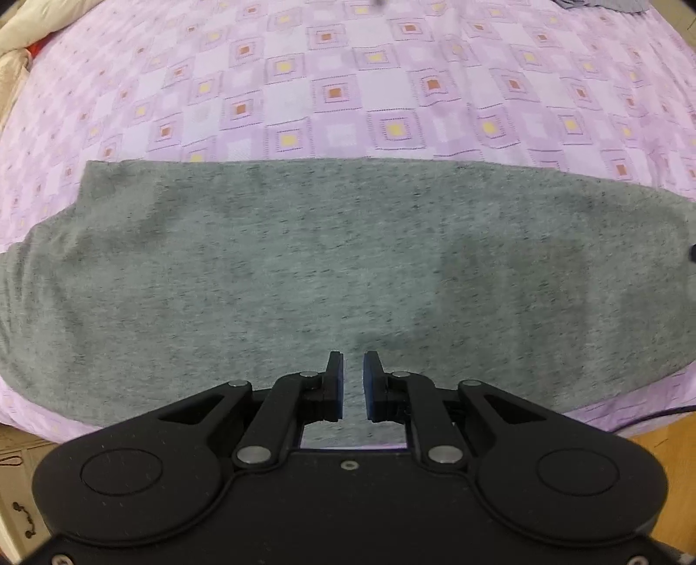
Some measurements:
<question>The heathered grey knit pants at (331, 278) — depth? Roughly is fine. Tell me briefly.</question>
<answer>About 186 mm.</answer>
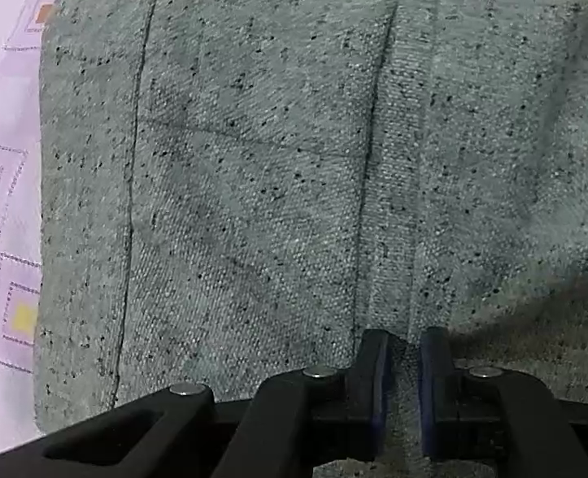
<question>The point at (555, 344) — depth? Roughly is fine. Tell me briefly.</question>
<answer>About 154 mm.</answer>
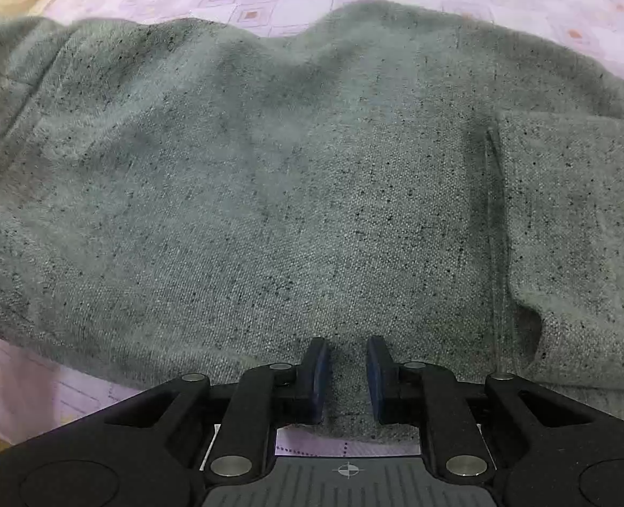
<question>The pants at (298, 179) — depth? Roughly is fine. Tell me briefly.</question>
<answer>About 152 mm.</answer>
